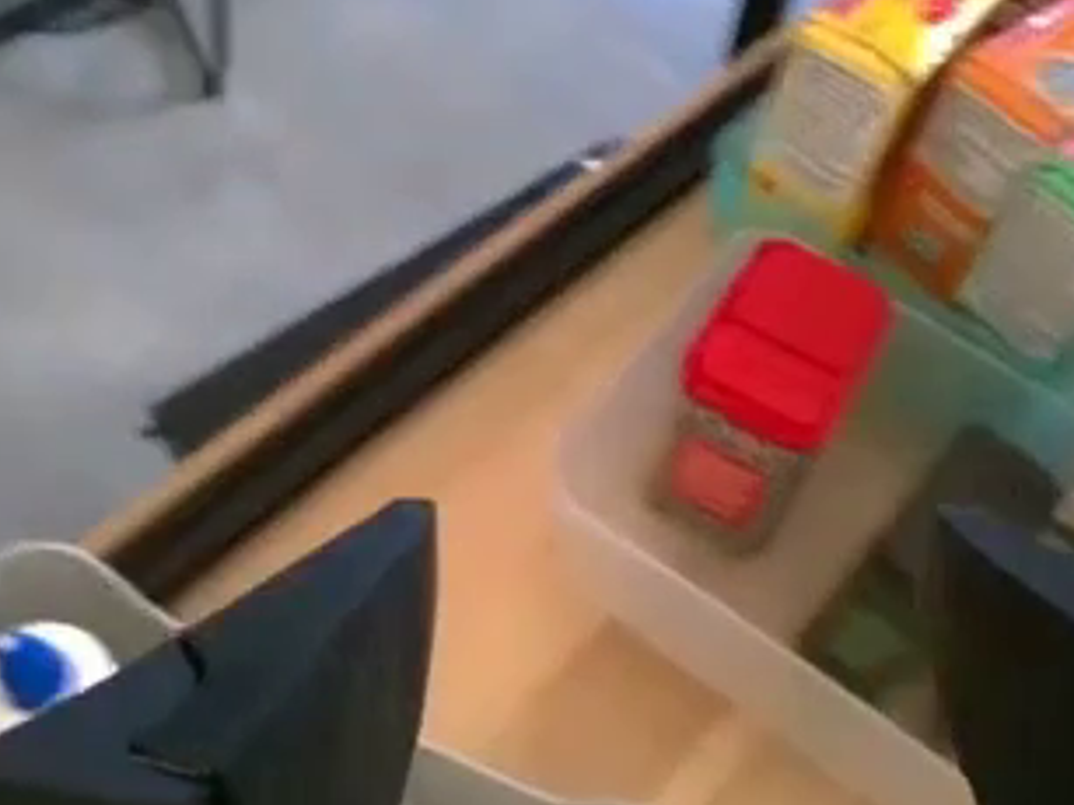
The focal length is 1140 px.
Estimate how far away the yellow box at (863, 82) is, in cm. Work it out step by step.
Real span ≈ 4.3 cm
Endpoints: (793, 39), (913, 113)
Span in pixels = √((913 - 793)² + (113 - 39)²) = 141 px
Distance = focal length × real span / span in pixels = 1140 × 4.3 / 141 = 34.8 cm
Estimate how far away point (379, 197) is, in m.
1.540
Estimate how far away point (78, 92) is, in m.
1.600
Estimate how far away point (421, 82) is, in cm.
167.3
